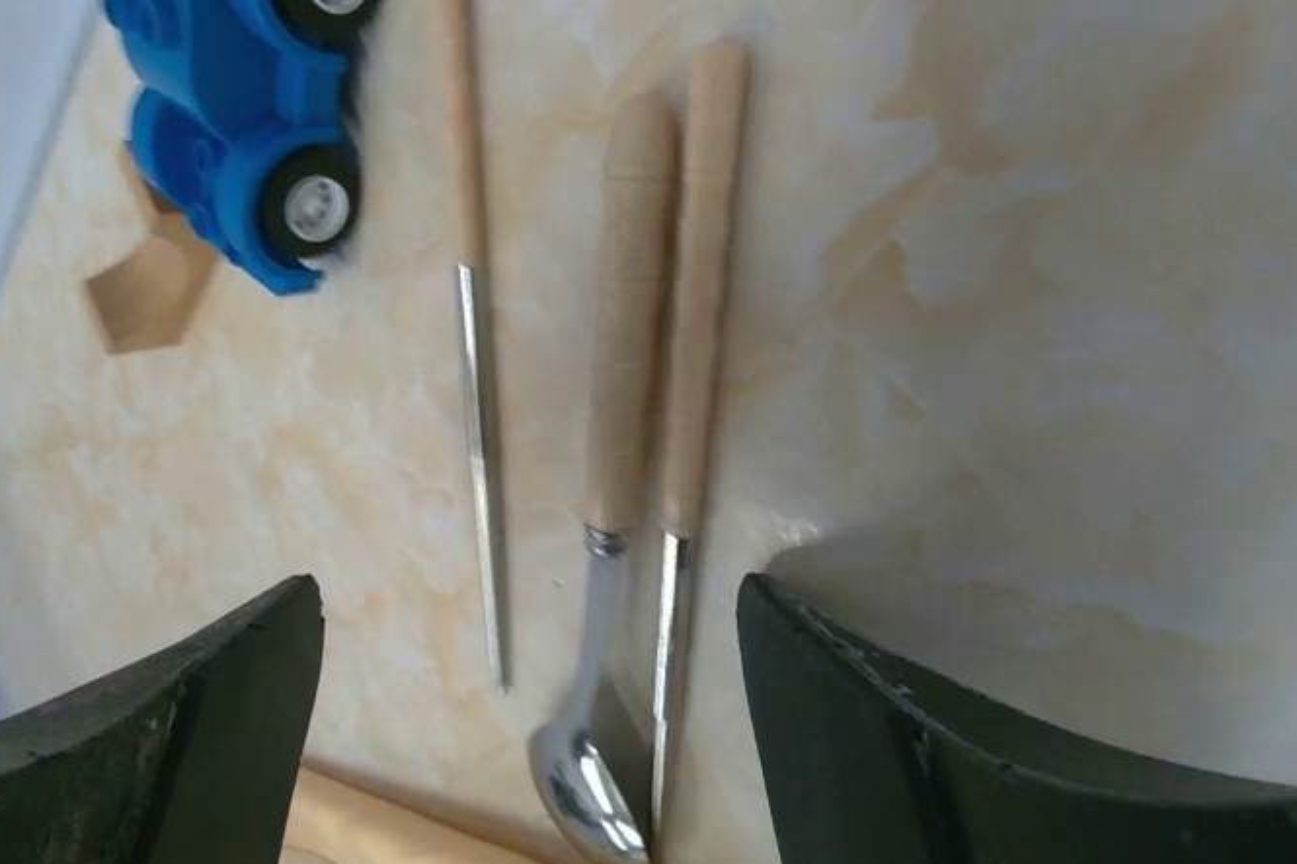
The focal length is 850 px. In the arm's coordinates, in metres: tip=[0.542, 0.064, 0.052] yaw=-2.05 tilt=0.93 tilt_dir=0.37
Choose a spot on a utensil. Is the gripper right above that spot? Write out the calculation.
Utensil: at (589, 746)
Where the gripper would land: (633, 546)
Offset right in the picture ~ -0.012 m
Offset up in the picture ~ -0.055 m
Picture right, in the arm's axes = (cos(yaw), sin(yaw)) = (cos(-2.05), sin(-2.05)) = (-0.461, -0.887)
Picture up, in the arm's axes = (-sin(yaw), cos(yaw)) = (0.887, -0.461)
Move = offset right * picture right + offset up * picture up = -0.012 * (-0.461, -0.887) + (-0.055) * (0.887, -0.461) = (-0.043, 0.036) m
New position = tip + move = (0.542, 0.064) + (-0.043, 0.036) = (0.499, 0.100) m
Length of the move = sqrt((-0.043)**2 + 0.036**2) = 0.056 m
Lined up (within 0.02 m)? 0.056 >= 0.02, so no
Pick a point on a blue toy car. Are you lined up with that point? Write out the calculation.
Blue toy car: at (244, 151)
Where the gripper would land: (633, 546)
Offset right in the picture ~ -0.082 m
Offset up in the picture ~ 0.075 m
Picture right, in the arm's axes = (cos(yaw), sin(yaw)) = (cos(-2.05), sin(-2.05)) = (-0.461, -0.887)
Picture up, in the arm's axes = (-sin(yaw), cos(yaw)) = (0.887, -0.461)
Move = offset right * picture right + offset up * picture up = -0.082 * (-0.461, -0.887) + 0.075 * (0.887, -0.461) = (0.104, 0.038) m
New position = tip + move = (0.542, 0.064) + (0.104, 0.038) = (0.646, 0.102) m
Length of the move = sqrt(0.104**2 + 0.038**2) = 0.111 m
Lined up (within 0.02 m)? 0.111 >= 0.02, so no
